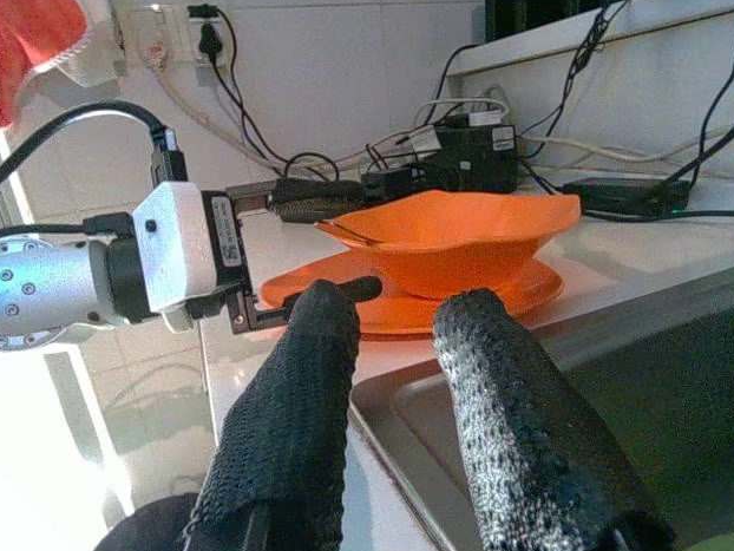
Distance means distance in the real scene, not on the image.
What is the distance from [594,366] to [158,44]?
74.7 centimetres

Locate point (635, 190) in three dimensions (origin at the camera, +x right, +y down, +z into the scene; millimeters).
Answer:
(302, -96, 526)

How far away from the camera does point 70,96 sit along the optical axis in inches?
27.99

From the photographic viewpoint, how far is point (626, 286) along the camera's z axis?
359mm

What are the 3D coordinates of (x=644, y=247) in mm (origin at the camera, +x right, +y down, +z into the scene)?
(257, -26, 433)

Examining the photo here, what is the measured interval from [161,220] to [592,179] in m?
0.562

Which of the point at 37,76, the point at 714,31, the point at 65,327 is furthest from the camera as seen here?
the point at 37,76

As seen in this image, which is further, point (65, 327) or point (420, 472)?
point (65, 327)

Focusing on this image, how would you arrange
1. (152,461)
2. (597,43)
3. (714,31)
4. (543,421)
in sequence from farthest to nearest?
(152,461), (597,43), (714,31), (543,421)

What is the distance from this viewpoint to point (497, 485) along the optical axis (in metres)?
0.064

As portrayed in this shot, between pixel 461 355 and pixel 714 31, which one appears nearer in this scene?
pixel 461 355

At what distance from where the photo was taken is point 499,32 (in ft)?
2.684

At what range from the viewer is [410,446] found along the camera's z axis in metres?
0.216

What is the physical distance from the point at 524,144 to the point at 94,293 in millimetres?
677

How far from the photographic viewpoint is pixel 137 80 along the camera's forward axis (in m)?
0.734

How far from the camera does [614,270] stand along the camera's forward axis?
1.275 feet

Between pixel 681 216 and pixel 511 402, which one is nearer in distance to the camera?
pixel 511 402

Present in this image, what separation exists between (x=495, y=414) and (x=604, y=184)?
57.5 centimetres

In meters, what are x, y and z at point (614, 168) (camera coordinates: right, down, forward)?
(0.316, -0.137, 0.600)

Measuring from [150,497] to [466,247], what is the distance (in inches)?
36.59

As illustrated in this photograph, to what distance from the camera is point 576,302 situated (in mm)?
342

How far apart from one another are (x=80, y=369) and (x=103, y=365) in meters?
0.035

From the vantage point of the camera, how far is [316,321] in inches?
3.36
